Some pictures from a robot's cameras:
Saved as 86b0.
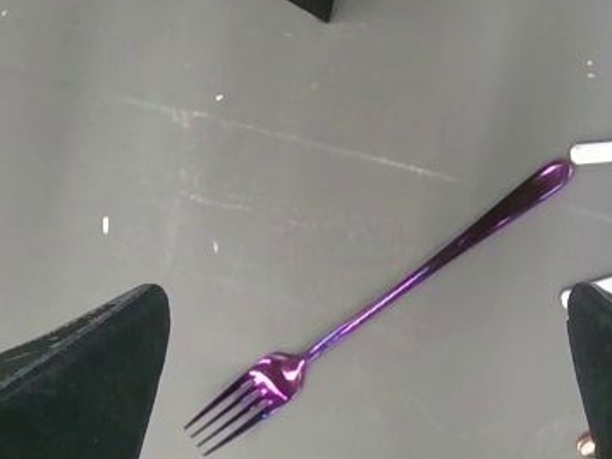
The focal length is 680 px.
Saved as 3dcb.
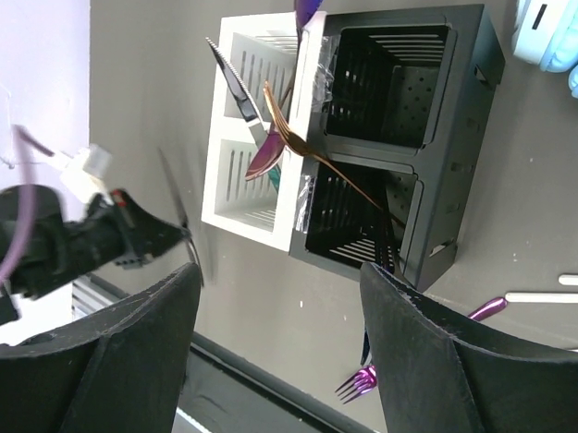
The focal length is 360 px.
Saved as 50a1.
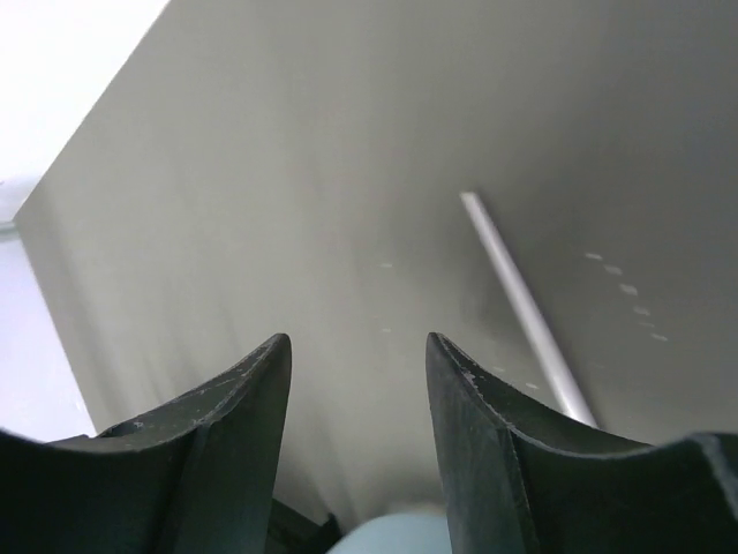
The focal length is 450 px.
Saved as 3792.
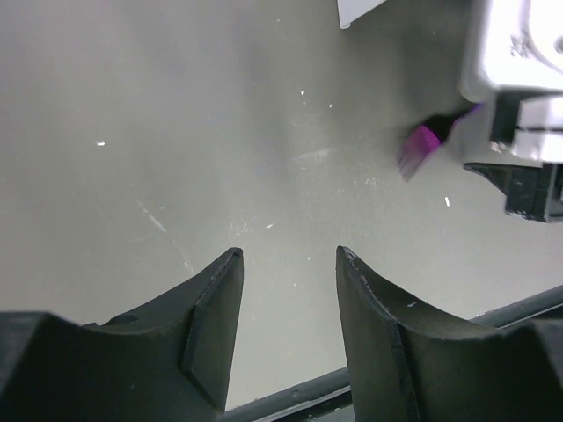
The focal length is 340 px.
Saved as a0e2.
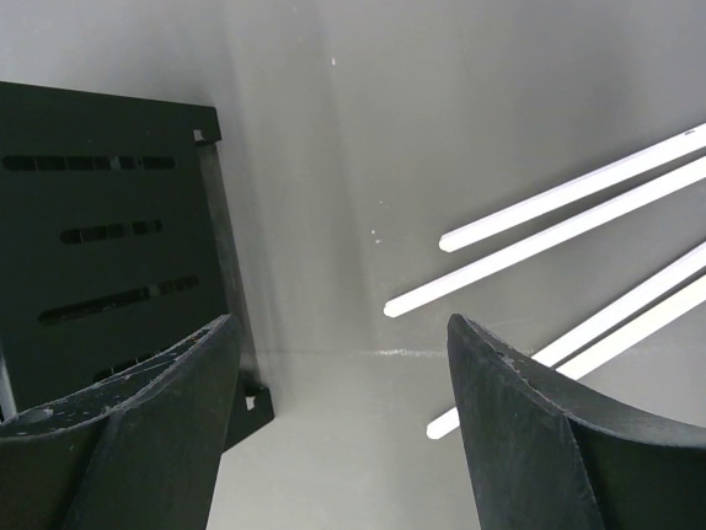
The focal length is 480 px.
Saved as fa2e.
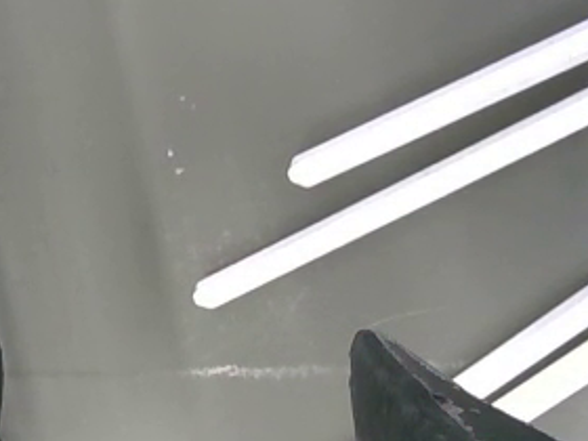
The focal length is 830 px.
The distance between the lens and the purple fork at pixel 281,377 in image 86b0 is 12.9 inches.
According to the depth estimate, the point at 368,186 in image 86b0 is 12.0 inches from the camera.
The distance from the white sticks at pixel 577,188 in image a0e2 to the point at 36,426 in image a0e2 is 7.1 inches.
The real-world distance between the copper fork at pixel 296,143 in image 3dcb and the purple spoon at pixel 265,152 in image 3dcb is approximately 0.9 inches.
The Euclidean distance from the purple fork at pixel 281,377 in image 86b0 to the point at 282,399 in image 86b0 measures 0.4 inches.
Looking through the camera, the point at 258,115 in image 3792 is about 8.8 inches away.
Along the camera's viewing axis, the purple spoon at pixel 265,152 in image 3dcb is 10.5 inches out.
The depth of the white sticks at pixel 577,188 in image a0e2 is 7.1 inches.
